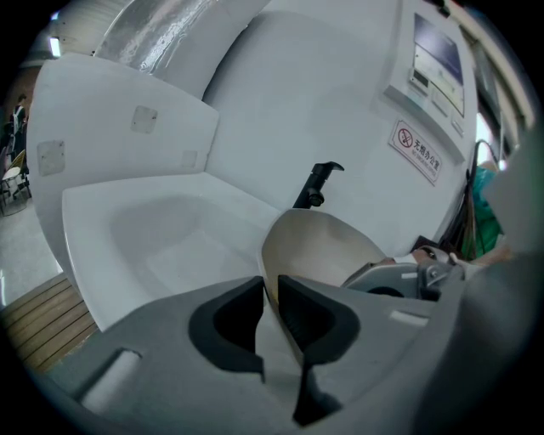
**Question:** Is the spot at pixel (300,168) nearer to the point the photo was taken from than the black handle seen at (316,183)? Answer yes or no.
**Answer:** no

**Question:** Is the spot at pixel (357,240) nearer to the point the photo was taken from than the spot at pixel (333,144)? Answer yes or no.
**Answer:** yes

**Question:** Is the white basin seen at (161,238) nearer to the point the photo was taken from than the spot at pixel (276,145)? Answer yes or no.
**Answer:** yes

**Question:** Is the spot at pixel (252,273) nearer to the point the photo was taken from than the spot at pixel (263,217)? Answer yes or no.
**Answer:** yes

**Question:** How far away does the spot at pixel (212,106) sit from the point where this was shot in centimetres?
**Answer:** 37.0 cm

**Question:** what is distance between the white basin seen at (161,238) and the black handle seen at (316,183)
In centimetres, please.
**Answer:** 36.4 cm

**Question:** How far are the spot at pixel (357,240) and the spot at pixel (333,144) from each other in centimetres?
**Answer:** 27.9 cm

